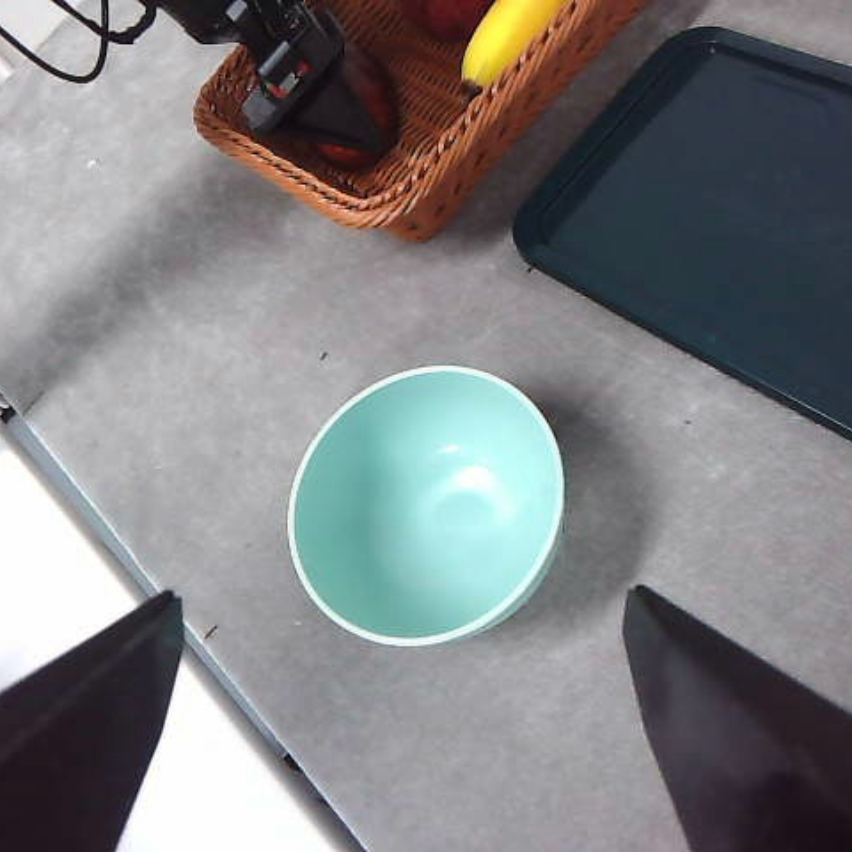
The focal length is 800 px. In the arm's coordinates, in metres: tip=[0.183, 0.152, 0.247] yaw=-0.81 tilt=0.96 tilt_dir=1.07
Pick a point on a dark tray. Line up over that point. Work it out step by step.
Dark tray: pixel (778, 233)
Spot straight below the gripper: (640, 778)
Offset right in the image: about 0.095 m
Offset up in the image: about 0.226 m
Image right, in the arm's axes = (cos(yaw), sin(yaw)) = (cos(-0.81), sin(-0.81)) = (0.689, -0.724)
Image up, in the arm's axes = (-sin(yaw), cos(yaw)) = (0.724, 0.689)
Move = offset right * image right + offset up * image up = 0.095 * (0.689, -0.724) + 0.226 * (0.724, 0.689) = (0.229, 0.087) m
Target = tip + move = (0.183, 0.152) + (0.229, 0.087) = (0.412, 0.239) m
Distance to move = sqrt(0.229^2 + 0.087^2) = 0.245 m
Lined up already (within 0.02 m)? 0.245 >= 0.02, so no
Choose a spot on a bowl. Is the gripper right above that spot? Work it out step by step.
Bowl: pixel (426, 506)
Spot straight below the gripper: (640, 778)
Offset right in the image: about -0.077 m
Offset up in the image: about 0.116 m
Image right, in the arm's axes = (cos(yaw), sin(yaw)) = (cos(-0.81), sin(-0.81)) = (0.689, -0.724)
Image up, in the arm's axes = (-sin(yaw), cos(yaw)) = (0.724, 0.689)
Move = offset right * image right + offset up * image up = -0.077 * (0.689, -0.724) + 0.116 * (0.724, 0.689) = (0.031, 0.136) m
Target = tip + move = (0.183, 0.152) + (0.031, 0.136) = (0.214, 0.288) m
Distance to move = sqrt(0.031^2 + 0.136^2) = 0.139 m
Lined up (within 0.02 m)? 0.139 >= 0.02, so no
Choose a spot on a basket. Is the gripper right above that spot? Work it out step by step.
Basket: pixel (405, 125)
Spot straight below the gripper: (640, 778)
Offset right in the image: about -0.084 m
Offset up in the image: about 0.363 m
Image right, in the arm's axes = (cos(yaw), sin(yaw)) = (cos(-0.81), sin(-0.81)) = (0.689, -0.724)
Image up, in the arm's axes = (-sin(yaw), cos(yaw)) = (0.724, 0.689)
Move = offset right * image right + offset up * image up = -0.084 * (0.689, -0.724) + 0.363 * (0.724, 0.689) = (0.205, 0.311) m
Target = tip + move = (0.183, 0.152) + (0.205, 0.311) = (0.388, 0.463) m
Distance to move = sqrt(0.205^2 + 0.311^2) = 0.372 m
Lined up (within 0.02 m)? 0.372 >= 0.02, so no
